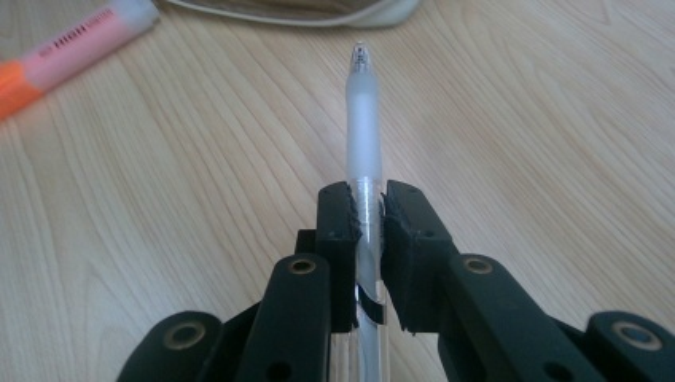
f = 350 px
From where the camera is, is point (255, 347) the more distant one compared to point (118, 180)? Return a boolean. False
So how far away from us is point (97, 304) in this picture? 14.8 cm
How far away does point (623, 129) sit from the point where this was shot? 15.7 cm
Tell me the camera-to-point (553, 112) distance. 16.4 cm
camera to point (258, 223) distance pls 15.6 cm
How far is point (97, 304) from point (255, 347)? 13.7 cm
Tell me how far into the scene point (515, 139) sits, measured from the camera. 16.0 cm
